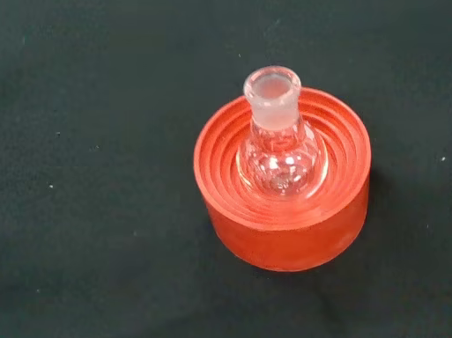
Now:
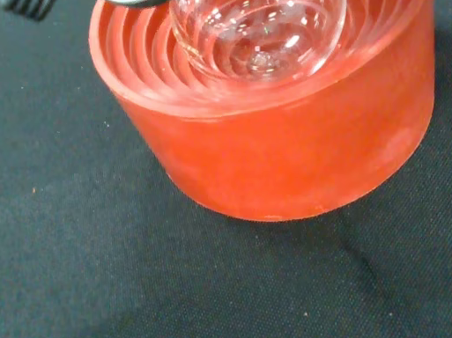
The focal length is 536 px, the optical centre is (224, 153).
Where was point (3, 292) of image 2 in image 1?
[124, 295]
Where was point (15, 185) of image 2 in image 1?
[122, 229]
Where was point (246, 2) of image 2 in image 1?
[278, 163]
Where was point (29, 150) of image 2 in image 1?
[128, 207]
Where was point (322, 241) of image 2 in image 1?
[302, 285]
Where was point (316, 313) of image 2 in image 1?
[298, 322]
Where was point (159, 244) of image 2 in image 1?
[214, 276]
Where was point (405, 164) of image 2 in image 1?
[348, 247]
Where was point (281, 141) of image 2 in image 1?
[291, 240]
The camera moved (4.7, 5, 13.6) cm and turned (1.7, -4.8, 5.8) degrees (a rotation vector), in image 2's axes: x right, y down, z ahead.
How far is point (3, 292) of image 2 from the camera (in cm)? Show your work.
Match in image 1: (124, 295)
Lens distortion: small
Without the rotation = (124, 295) rotated by (-1.7, 4.8, -5.8) degrees = (185, 318)
Parallax in x = 185 − 3 = 182 px
Pixels from centre = 185 − 224 = -39 px
Depth = (focal length × move right − pixels from centre × move ahead) ÷ parallax = (536 × 4.7 − (-39) × 13.6) ÷ 182 = (2519.2 − (-530.4)) ÷ 182 = 3049.6 ÷ 182 = 16.8 cm
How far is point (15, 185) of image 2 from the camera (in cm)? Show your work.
Match in image 1: (122, 229)
Lens distortion: small
Without the rotation = (122, 229) rotated by (-1.7, 4.8, -5.8) degrees = (176, 252)
Parallax in x = 176 − 15 = 161 px
Pixels from centre = 176 − 224 = -48 px
Depth = (focal length × move right − pixels from centre × move ahead) ÷ parallax = (536 × 4.7 − (-48) × 13.6) ÷ 161 = (2519.2 − (-652.8)) ÷ 161 = 3172 ÷ 161 = 19.7 cm
